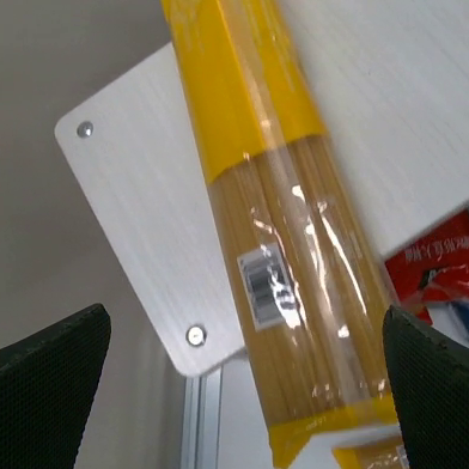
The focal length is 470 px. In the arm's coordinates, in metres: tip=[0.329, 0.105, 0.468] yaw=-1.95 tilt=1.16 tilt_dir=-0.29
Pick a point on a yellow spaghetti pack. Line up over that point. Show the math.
Yellow spaghetti pack: at (311, 296)
Spot straight below the gripper: (283, 337)
Offset right in the image ~ 0.013 m
Offset up in the image ~ 0.018 m
Image right, in the arm's axes = (cos(yaw), sin(yaw)) = (cos(-1.95), sin(-1.95)) = (-0.370, -0.929)
Image up, in the arm's axes = (-sin(yaw), cos(yaw)) = (0.929, -0.370)
Move = offset right * image right + offset up * image up = 0.013 * (-0.370, -0.929) + 0.018 * (0.929, -0.370) = (0.012, -0.019) m
New position = tip + move = (0.329, 0.105) + (0.012, -0.019) = (0.341, 0.086) m
Distance to move = sqrt(0.012**2 + (-0.019)**2) = 0.022 m
Lined up before moving (within 0.02 m)? 0.022 >= 0.02, so no
